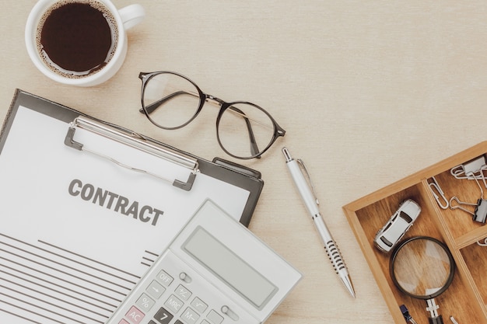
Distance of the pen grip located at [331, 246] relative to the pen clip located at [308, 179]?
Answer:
It's about 2.4 inches.
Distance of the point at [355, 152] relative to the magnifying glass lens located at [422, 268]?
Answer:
It's about 4.4 inches.
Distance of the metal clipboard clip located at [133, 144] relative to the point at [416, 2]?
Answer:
It's about 10.6 inches.
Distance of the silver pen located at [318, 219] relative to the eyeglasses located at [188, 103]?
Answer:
It's about 5.9 inches.
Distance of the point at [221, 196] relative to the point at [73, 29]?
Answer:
It's about 7.3 inches.
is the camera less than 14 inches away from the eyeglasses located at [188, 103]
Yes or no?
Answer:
no
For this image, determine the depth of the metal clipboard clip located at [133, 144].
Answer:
Its depth is about 26.1 inches.
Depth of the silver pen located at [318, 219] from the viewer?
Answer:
About 26.2 inches.
